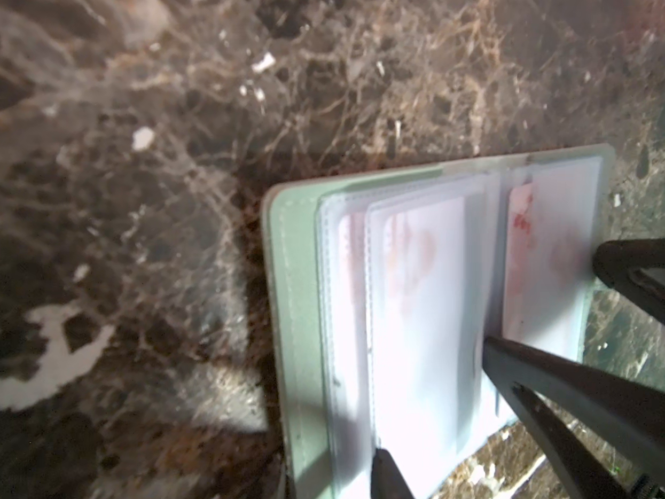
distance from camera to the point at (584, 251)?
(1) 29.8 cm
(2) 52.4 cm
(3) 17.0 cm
(3)
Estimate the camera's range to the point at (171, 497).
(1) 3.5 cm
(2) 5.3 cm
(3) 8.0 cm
(3)
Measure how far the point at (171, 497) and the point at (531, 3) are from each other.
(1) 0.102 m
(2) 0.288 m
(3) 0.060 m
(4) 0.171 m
(4)
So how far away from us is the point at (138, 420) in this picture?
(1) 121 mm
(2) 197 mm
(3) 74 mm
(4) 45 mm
(3)
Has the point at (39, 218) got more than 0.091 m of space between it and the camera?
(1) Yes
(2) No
(2)
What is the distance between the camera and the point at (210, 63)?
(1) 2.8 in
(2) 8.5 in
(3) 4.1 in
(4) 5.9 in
(1)
